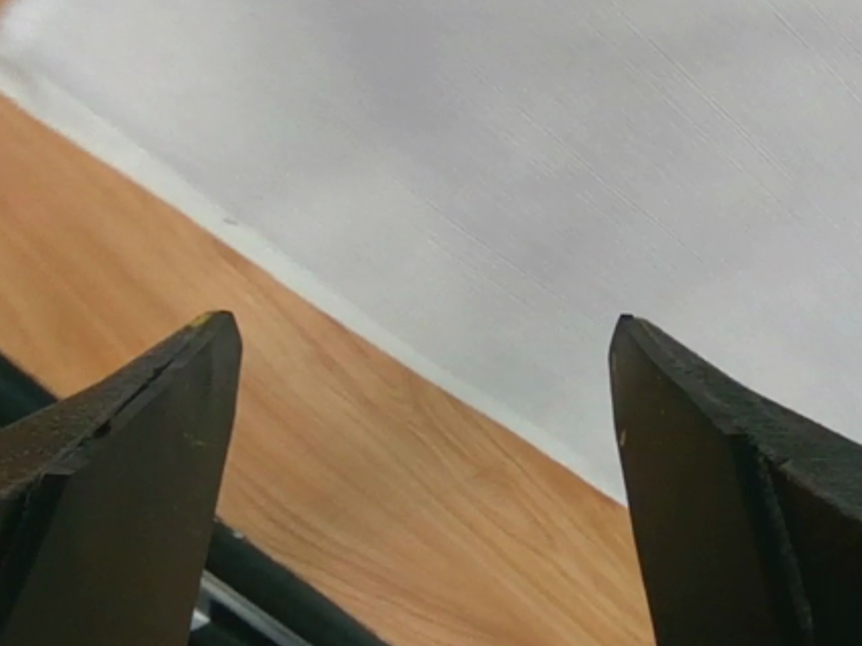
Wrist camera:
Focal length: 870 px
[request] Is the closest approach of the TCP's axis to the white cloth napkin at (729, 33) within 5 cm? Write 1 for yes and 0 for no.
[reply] 0
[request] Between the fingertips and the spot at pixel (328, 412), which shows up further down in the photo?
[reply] the spot at pixel (328, 412)
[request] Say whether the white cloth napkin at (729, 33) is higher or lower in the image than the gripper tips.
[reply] higher
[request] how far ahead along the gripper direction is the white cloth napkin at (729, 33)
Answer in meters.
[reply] 0.117
